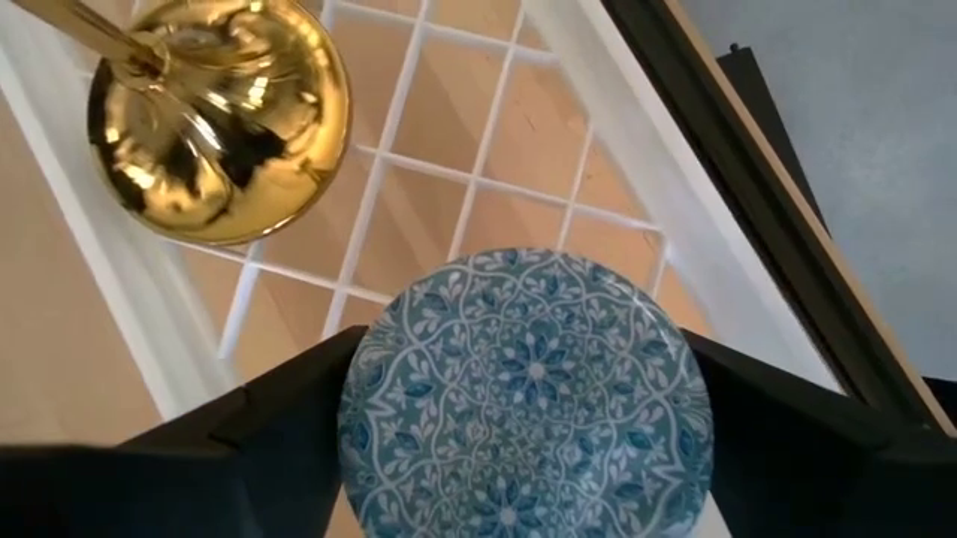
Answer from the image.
How far is the round blue-patterned tin at (x=522, y=396) from me, looking through this camera, in metres?
0.079
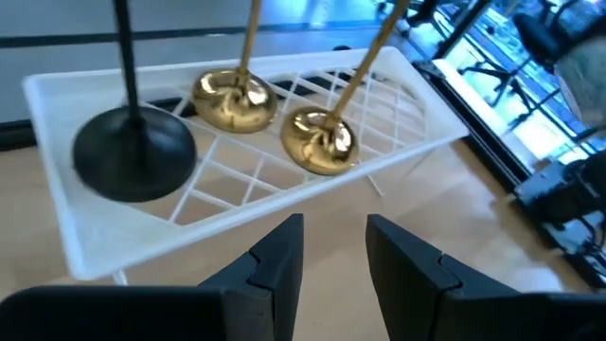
How far is the matte black stemmed holder at (x=133, y=151) from me, looking through this camera, in metres?
0.171
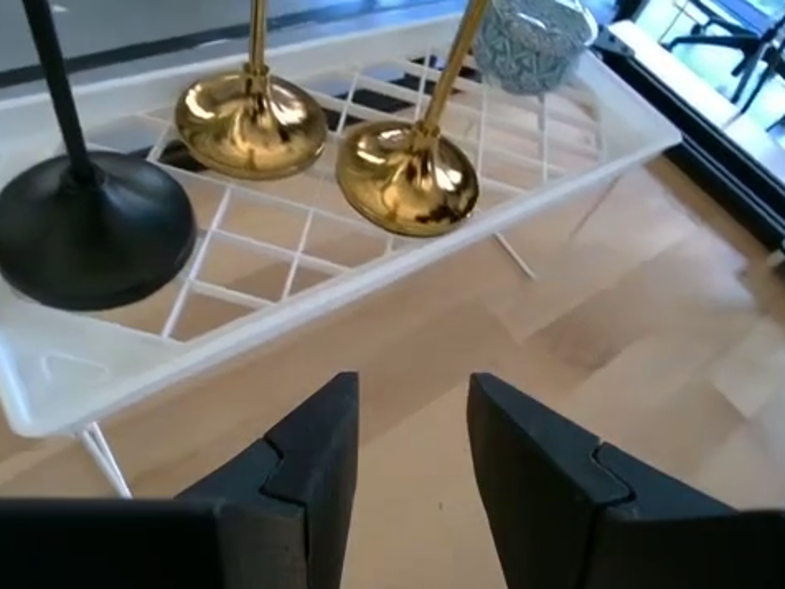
How far is the black holder at (x=88, y=230) from me, looking through this camera, in metres?
0.176
